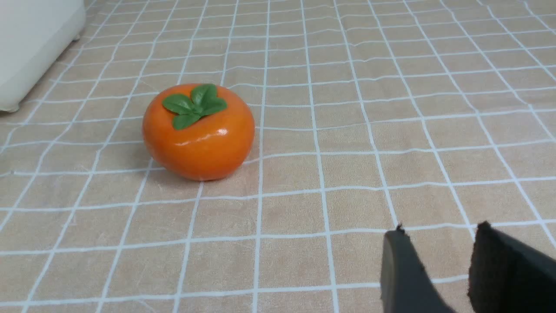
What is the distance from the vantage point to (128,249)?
10.99 inches

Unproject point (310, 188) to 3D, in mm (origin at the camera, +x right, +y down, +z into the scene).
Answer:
(19, 19, 308)

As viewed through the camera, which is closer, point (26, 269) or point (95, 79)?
point (26, 269)

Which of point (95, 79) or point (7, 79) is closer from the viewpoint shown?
point (7, 79)

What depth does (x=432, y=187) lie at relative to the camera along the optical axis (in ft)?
0.979

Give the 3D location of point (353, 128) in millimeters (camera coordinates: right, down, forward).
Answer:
(61, -32, 359)

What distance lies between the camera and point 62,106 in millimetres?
431

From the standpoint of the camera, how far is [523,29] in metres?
0.470

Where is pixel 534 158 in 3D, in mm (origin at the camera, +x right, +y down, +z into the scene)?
(195, -4, 312)

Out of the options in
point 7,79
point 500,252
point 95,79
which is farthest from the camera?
point 95,79

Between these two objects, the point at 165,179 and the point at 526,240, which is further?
the point at 165,179

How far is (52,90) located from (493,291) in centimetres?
49.6

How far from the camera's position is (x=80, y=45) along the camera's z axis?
541 mm

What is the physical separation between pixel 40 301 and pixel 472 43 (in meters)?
0.481

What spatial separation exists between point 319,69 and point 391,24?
14.2cm

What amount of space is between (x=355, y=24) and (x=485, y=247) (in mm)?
470

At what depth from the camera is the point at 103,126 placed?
39.5cm

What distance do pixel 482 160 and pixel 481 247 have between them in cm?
24.0

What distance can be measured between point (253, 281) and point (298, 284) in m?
0.029

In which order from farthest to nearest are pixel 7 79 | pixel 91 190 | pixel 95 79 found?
1. pixel 95 79
2. pixel 7 79
3. pixel 91 190

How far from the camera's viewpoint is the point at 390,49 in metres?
0.462

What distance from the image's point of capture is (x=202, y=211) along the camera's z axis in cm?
29.9

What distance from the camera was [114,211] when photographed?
307 millimetres
